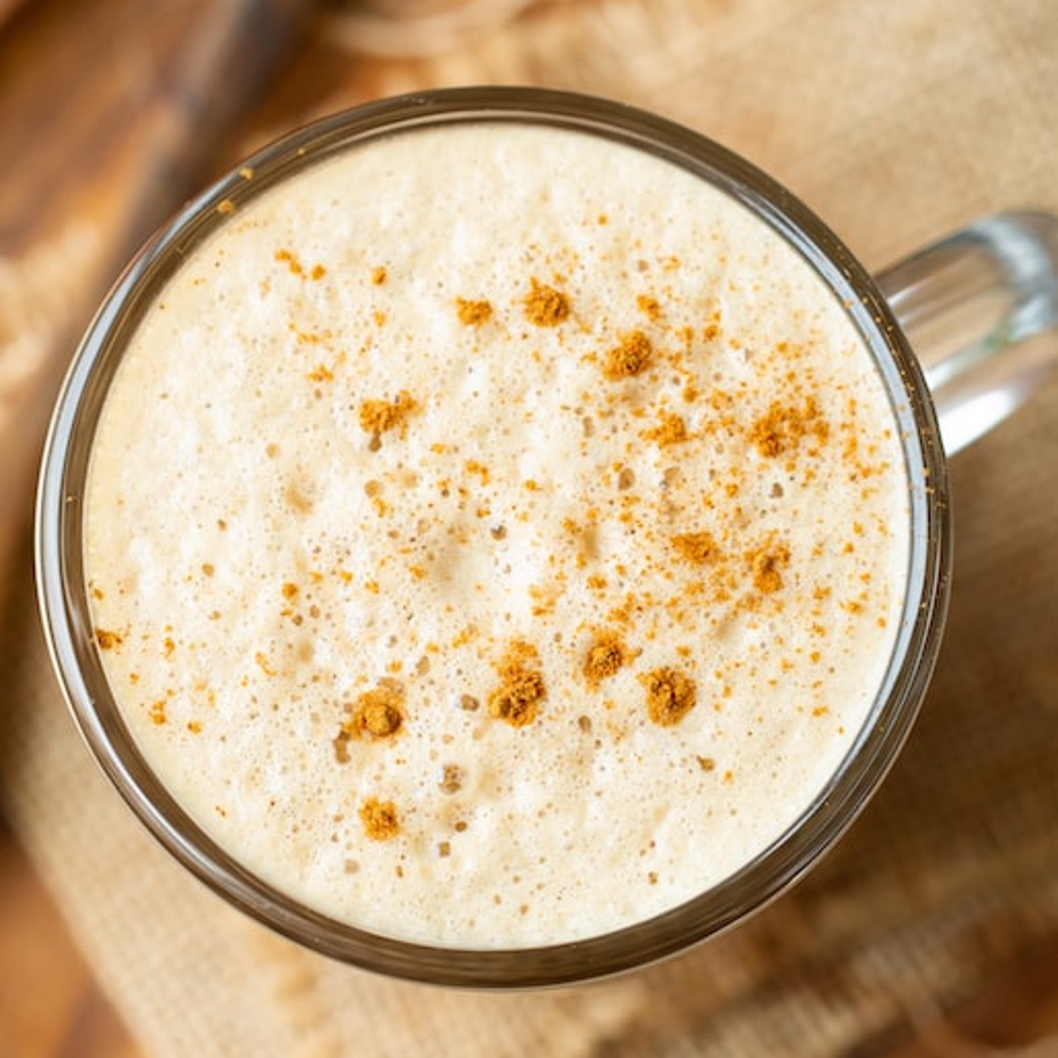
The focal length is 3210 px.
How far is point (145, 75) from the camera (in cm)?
36.4
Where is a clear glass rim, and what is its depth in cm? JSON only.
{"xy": [527, 958], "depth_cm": 28.9}
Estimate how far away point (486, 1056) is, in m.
0.34
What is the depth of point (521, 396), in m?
0.29
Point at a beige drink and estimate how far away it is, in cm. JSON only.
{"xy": [492, 536], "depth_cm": 29.3}
